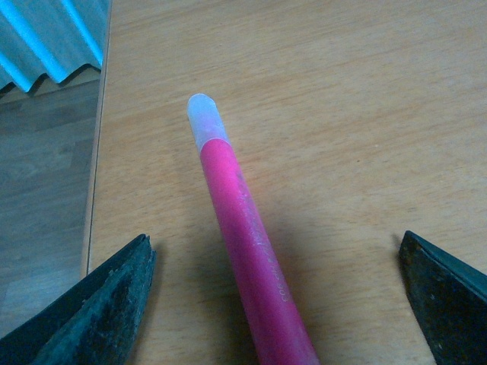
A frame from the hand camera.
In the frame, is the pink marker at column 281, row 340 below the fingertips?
yes
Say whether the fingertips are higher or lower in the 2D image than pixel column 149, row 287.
higher
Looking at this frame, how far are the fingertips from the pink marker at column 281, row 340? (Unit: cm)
2.8 cm
